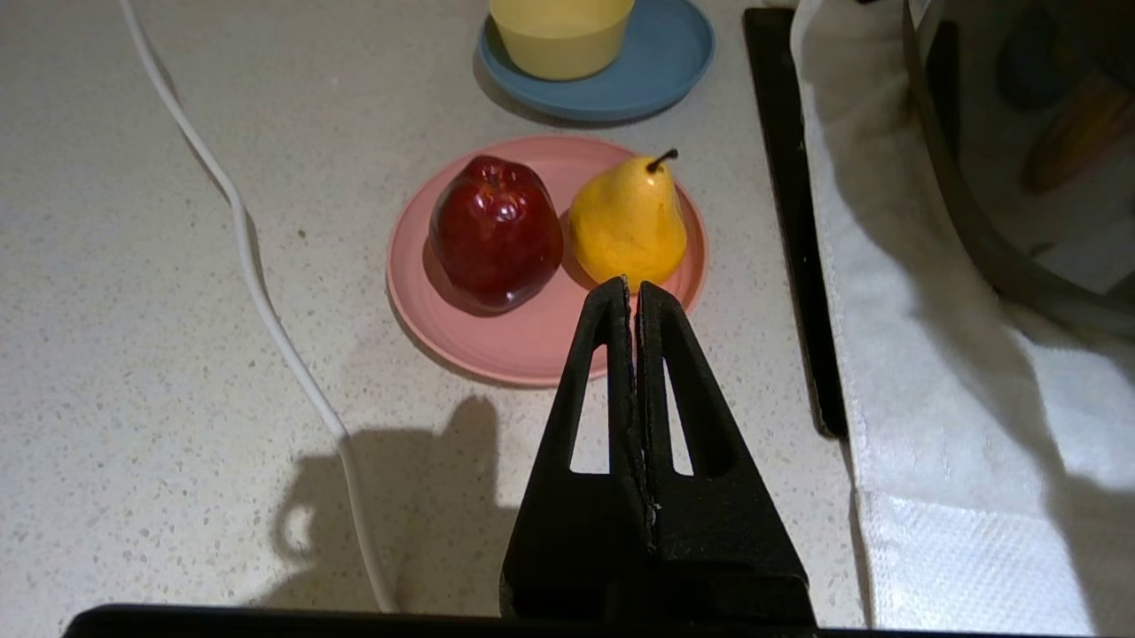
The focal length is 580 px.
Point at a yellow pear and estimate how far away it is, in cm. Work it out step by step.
Pixel: (628, 222)
Endpoints: (570, 231), (683, 216)
Span in the image = sqrt((683 - 570)**2 + (231 - 216)**2) = 114 px
Real span ~ 6.6 cm
Distance from the camera = focal length * real span / span in the image = 580 * 6.6 / 114 = 33.6 cm
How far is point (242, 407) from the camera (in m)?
0.335
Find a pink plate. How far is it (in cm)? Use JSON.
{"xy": [524, 341], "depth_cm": 34.8}
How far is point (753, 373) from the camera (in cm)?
33.9
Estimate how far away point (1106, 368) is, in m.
0.325
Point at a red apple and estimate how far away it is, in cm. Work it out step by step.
Pixel: (496, 233)
Endpoints: (448, 185), (546, 283)
Span in the image = sqrt((546 - 448)**2 + (283 - 185)**2) = 139 px
Real span ~ 7.6 cm
Distance from the camera = focal length * real span / span in the image = 580 * 7.6 / 139 = 31.7 cm
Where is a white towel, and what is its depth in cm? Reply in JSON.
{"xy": [923, 426], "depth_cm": 31.3}
